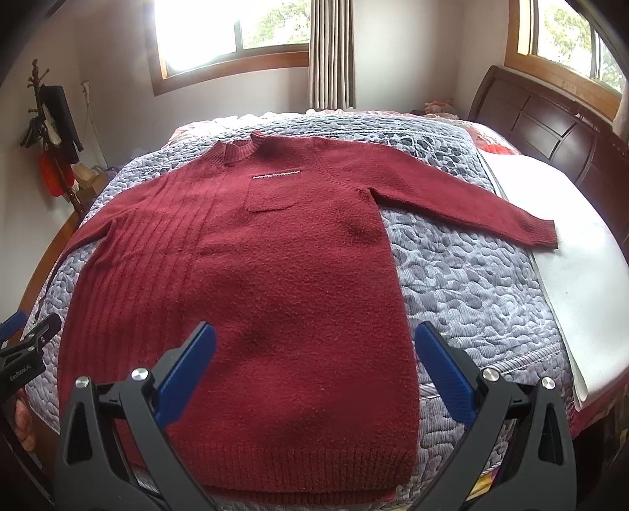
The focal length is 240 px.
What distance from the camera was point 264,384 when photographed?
0.656 feet

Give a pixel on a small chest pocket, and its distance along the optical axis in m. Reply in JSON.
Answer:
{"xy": [271, 195], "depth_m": 0.367}

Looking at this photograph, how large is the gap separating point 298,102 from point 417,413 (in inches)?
80.65

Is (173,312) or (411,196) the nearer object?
(173,312)

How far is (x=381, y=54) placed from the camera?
1278 millimetres

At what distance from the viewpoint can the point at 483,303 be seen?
24.3cm

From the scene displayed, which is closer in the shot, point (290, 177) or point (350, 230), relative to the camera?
point (350, 230)

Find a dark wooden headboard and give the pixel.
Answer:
(550, 130)

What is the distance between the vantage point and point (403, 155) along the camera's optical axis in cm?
40.5

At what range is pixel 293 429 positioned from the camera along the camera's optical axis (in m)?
0.169

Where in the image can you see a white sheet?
(582,275)

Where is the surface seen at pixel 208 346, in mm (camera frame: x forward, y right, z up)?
(104, -52, -43)

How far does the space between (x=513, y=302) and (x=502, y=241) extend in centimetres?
11.7

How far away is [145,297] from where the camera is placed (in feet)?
0.816

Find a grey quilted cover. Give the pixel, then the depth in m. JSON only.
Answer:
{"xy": [472, 299], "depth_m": 0.248}

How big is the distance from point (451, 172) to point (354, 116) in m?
0.263

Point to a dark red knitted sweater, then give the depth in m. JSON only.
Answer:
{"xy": [283, 267], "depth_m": 0.276}

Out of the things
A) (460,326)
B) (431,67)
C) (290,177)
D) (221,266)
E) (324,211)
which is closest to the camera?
(460,326)

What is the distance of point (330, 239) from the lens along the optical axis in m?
0.297

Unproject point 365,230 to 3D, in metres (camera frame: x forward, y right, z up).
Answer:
(0.296, 0.062, 0.035)

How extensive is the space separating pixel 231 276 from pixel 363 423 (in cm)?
21.2

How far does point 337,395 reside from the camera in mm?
187
